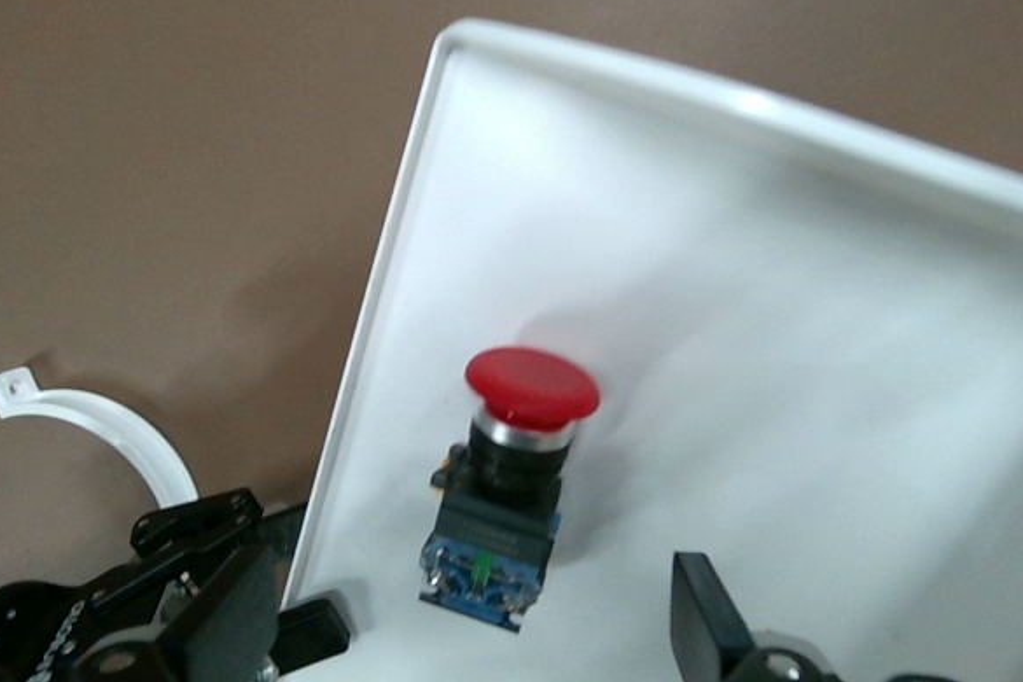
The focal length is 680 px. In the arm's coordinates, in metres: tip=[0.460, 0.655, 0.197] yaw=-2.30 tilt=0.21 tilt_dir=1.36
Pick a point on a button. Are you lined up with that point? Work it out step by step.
Button: at (509, 487)
Going straight down, the gripper lands at: (512, 491)
Error right in the image ≈ 0.000 m
Error up in the image ≈ 0.001 m
Image right, in the arm's axes = (cos(yaw), sin(yaw)) = (cos(-2.30), sin(-2.30)) = (-0.666, -0.746)
Image up, in the arm's axes = (-sin(yaw), cos(yaw)) = (0.746, -0.666)
Move = error right · image right + error up · image up = 0.000 · (-0.666, -0.746) + 0.001 · (0.746, -0.666) = (0.001, -0.001) m
Target = tip + move = (0.460, 0.655) + (0.001, -0.001) = (0.461, 0.654) m
Length of the move = √(0.001² + (-0.001)²) = 0.001 m
Lined up (within 0.02 m)? 0.001 < 0.02, so yes
